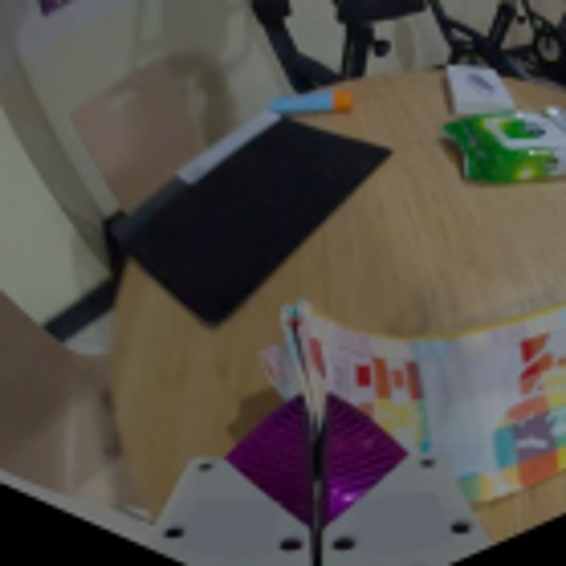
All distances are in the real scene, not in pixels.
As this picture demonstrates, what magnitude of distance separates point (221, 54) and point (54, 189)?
3.509 feet

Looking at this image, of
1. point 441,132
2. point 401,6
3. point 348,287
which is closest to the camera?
point 348,287

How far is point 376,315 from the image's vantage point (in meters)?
0.30

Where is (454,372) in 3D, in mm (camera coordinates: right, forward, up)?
(122, 231, -66)

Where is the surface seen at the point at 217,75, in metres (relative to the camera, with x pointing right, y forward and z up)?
(-0.369, 1.631, 1.082)

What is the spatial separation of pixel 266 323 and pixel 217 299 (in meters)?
0.06

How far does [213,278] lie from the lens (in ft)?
1.20

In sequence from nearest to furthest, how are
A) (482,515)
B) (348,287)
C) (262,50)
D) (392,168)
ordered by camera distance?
(482,515) < (348,287) < (392,168) < (262,50)

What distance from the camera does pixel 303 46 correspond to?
5.641 feet

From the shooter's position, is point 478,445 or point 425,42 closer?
point 478,445

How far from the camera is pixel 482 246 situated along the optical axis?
31.5cm

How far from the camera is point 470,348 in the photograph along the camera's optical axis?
0.24m

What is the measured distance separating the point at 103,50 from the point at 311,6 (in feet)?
3.80

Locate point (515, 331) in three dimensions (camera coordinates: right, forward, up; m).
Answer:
(0.179, 0.234, -0.041)

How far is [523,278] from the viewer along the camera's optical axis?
280 millimetres

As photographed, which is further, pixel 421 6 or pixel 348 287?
pixel 421 6

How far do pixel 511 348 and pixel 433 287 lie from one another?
95 millimetres

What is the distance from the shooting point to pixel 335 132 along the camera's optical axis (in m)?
0.50

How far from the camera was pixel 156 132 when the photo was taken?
43.71 inches

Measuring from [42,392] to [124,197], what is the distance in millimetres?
702

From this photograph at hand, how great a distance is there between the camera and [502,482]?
17.7 centimetres

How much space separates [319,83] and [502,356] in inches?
49.86

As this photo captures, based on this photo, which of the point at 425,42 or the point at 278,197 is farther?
the point at 425,42
